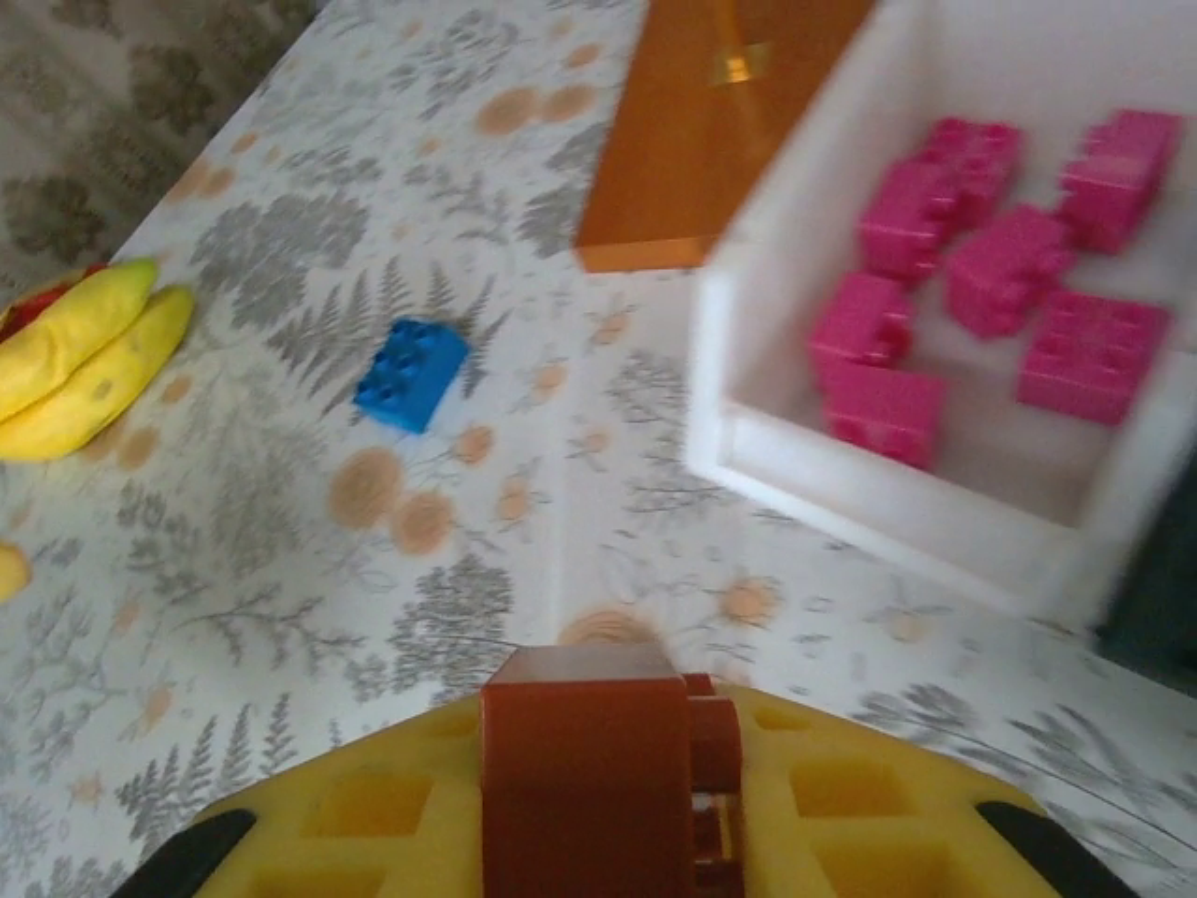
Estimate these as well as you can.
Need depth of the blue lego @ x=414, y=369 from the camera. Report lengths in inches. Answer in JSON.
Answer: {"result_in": 12.8}
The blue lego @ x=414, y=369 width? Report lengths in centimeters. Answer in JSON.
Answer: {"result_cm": 3.6}
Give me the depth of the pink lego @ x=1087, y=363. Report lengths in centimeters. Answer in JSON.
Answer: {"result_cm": 21.3}
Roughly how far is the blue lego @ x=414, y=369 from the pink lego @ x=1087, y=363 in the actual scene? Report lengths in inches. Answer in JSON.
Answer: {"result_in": 9.9}
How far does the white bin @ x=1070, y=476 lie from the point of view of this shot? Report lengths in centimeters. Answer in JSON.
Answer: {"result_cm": 22.0}
